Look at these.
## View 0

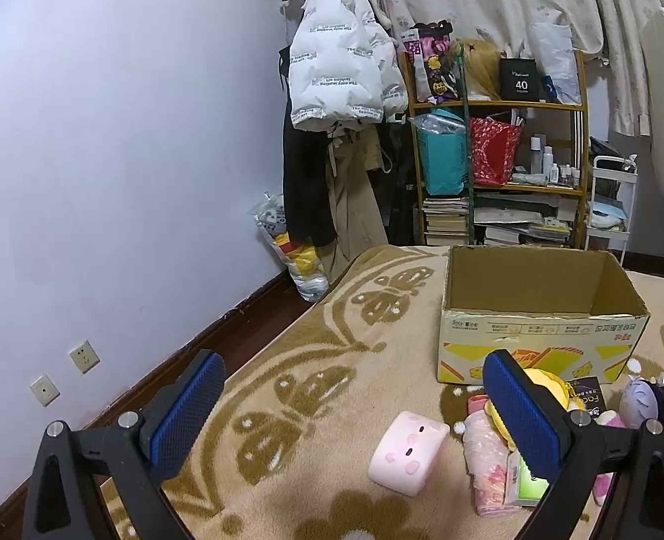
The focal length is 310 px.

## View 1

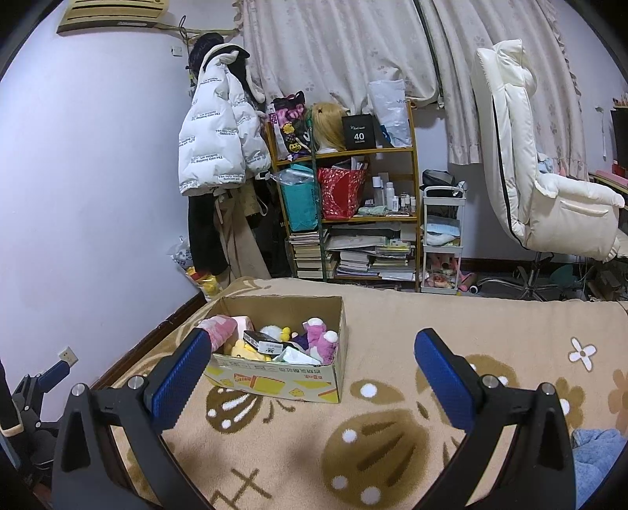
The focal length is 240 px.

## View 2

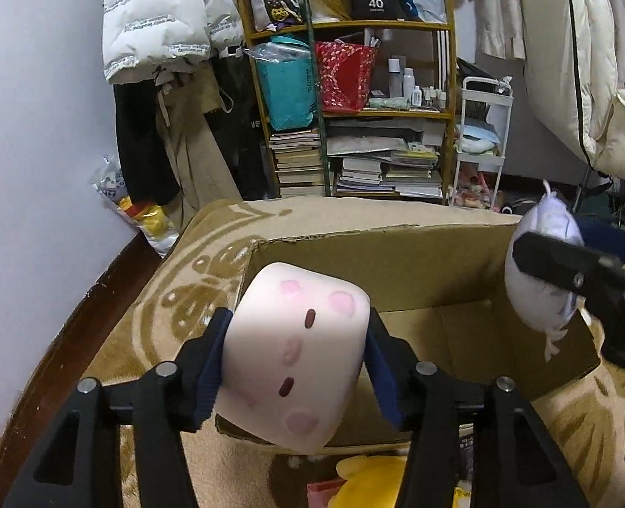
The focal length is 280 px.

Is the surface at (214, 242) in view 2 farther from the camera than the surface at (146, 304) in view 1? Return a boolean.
false
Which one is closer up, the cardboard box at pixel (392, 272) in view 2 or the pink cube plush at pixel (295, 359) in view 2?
the pink cube plush
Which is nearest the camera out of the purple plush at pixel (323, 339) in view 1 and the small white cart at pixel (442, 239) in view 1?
the purple plush
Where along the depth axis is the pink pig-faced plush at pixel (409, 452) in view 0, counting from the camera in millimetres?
219 millimeters
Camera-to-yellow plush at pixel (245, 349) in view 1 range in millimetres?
377 millimeters
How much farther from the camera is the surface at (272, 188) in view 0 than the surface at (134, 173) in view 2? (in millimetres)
517 millimeters
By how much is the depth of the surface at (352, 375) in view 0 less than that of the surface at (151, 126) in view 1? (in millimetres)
619 millimeters
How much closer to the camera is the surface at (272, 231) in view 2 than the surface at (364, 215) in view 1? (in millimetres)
705 millimeters
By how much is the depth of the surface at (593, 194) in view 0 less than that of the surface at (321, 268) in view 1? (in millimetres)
496 millimeters
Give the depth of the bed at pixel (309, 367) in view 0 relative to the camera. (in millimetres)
413 millimeters
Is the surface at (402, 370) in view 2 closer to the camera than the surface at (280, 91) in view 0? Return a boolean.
true
